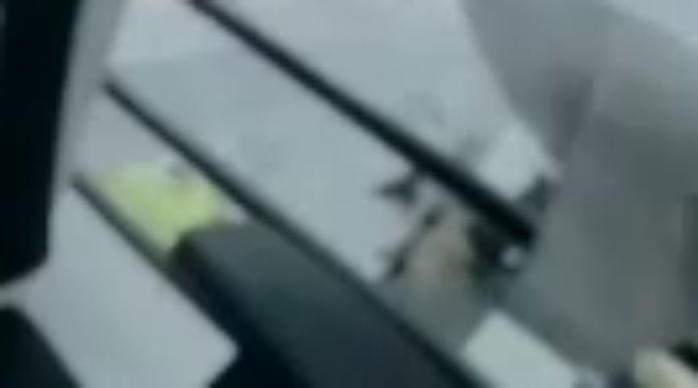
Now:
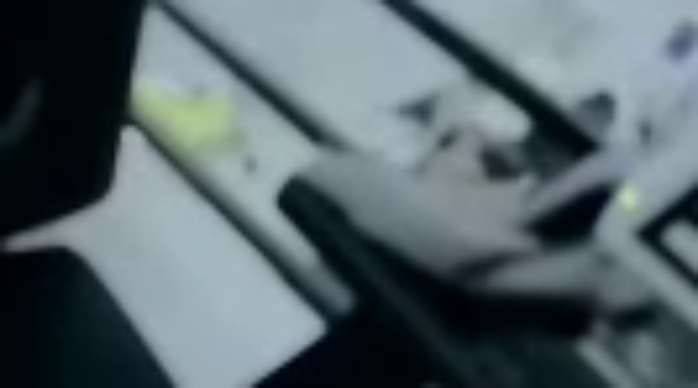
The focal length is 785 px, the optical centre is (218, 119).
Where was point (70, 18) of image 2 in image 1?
[2, 114]
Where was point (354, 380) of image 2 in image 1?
out of view
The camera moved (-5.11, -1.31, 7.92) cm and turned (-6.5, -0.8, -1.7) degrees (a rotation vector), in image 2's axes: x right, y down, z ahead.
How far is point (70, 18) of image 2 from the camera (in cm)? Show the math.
Match in image 1: (2, 114)
Lens distortion: small
With the camera's turn undone = (2, 114) rotated by (6.5, 0.8, 1.7) degrees = (14, 18)
Disparity in x = 14 − 70 = -56 px
Pixels from centre = 14 − 218 = -204 px
Depth = (focal length × move right − pixels from centre × move ahead) ÷ disparity = (785 × (-5.11) − (-204) × 7.92) ÷ (-56) = (-4011.35 − (-1615.68)) ÷ (-56) = -2395.67 ÷ (-56) = 42.8 cm
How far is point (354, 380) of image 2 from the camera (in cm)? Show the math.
Match in image 1: out of view, so can't triangulate
Estimated depth ≈ 40.3 cm
